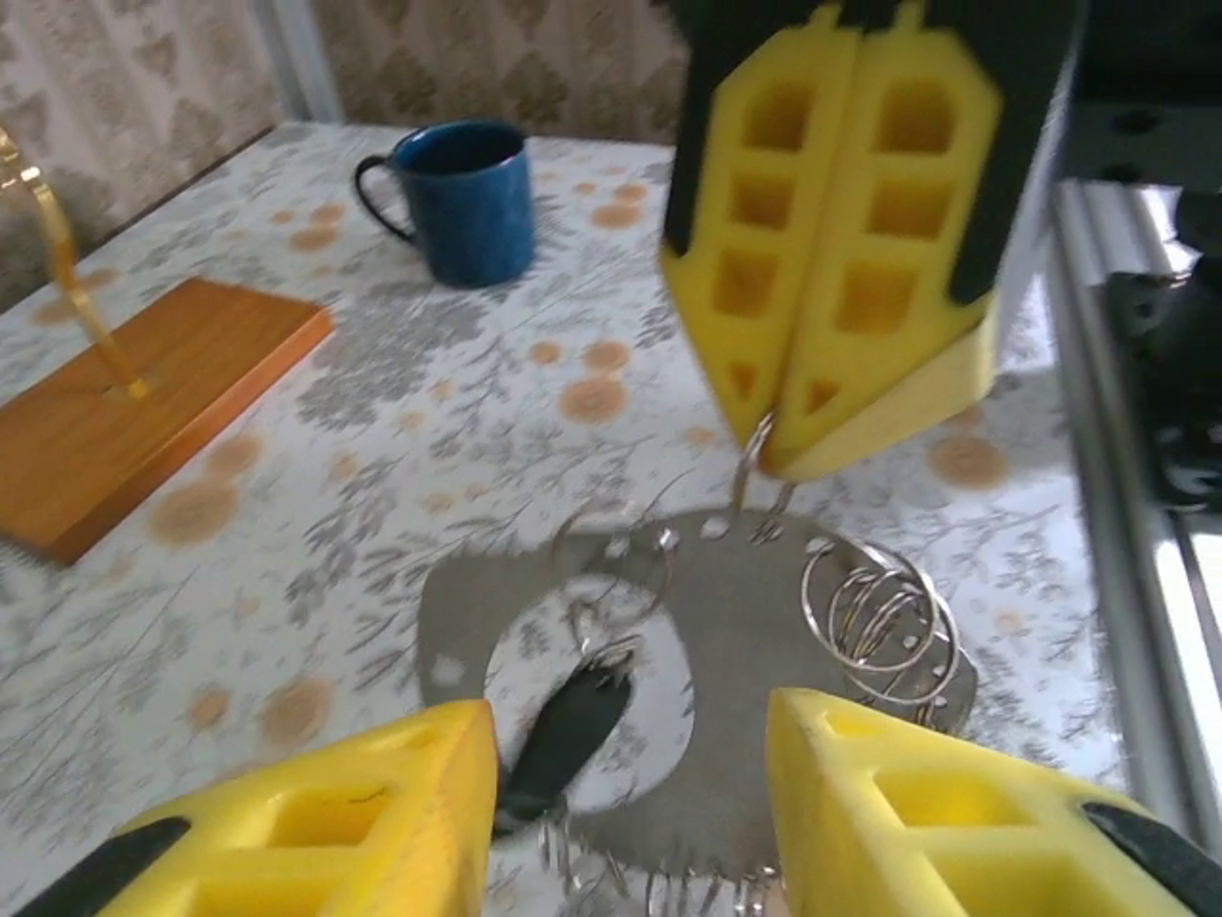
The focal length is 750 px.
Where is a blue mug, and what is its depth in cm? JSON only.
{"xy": [464, 176], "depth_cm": 45.2}
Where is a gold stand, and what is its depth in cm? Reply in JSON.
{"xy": [96, 438], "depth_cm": 40.4}
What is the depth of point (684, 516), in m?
0.365
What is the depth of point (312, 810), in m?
0.073
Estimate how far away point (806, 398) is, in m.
0.110
